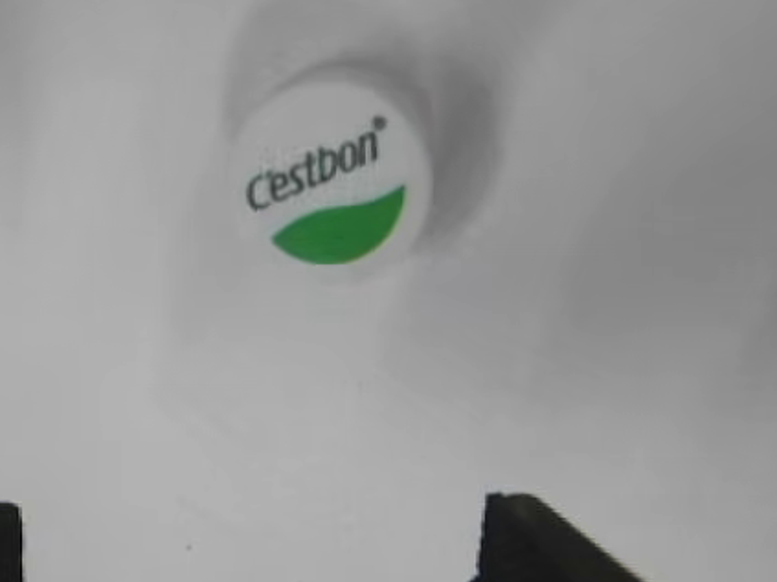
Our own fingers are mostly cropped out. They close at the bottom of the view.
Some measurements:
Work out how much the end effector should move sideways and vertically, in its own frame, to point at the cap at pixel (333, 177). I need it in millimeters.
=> Move 13 millimeters right and 45 millimeters up.
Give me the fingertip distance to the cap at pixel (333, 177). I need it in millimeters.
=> Close to 57 millimeters.
